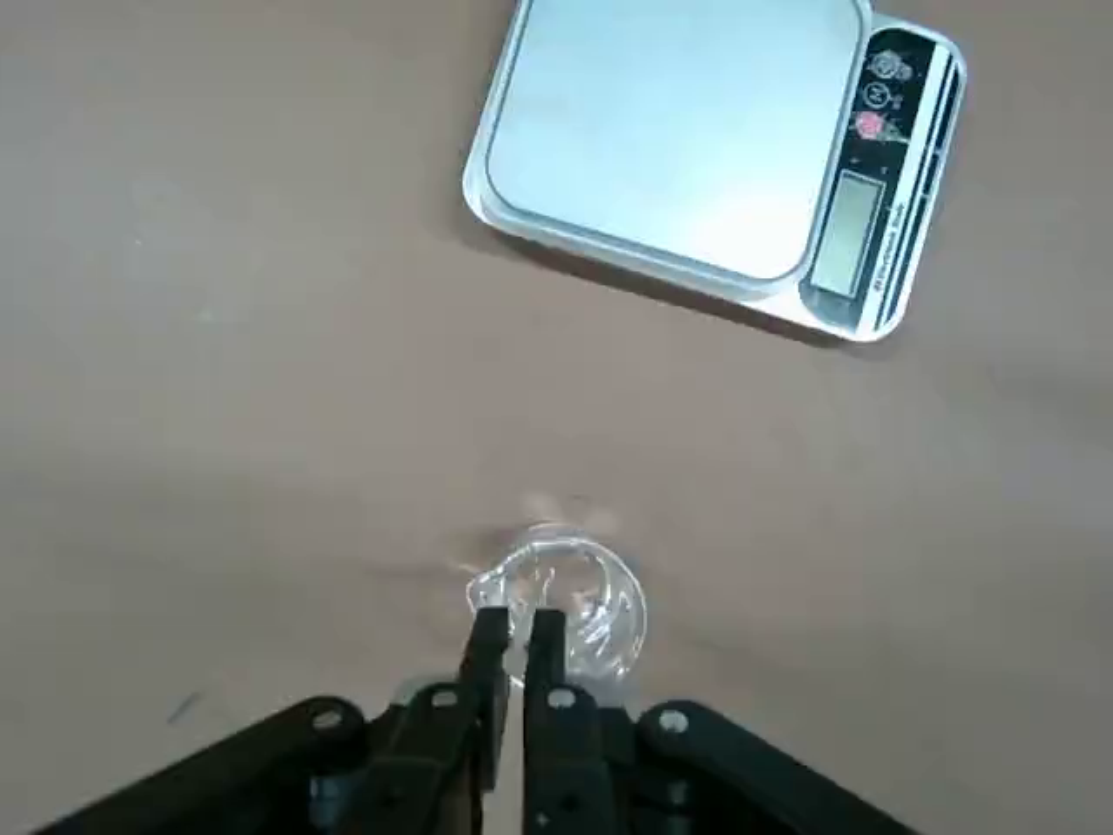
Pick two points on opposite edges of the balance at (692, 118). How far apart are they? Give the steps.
Real span ≈ 20.0 cm
Opposite edges: (500, 59), (936, 194)
Span in the image = √((936 - 500)² + (194 - 59)²) = 456 px
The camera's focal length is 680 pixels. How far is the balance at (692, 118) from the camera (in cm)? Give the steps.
Depth = focal length × real span / span in the image = 680 × 20.0 / 456 = 29.8 cm
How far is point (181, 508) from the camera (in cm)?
29.6
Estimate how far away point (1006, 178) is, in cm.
32.1
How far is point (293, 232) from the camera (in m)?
0.302
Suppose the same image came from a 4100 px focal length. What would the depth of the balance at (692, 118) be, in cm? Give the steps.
Depth = focal length × real span / span in the image = 4100 × 20.0 / 456 = 179.8 cm
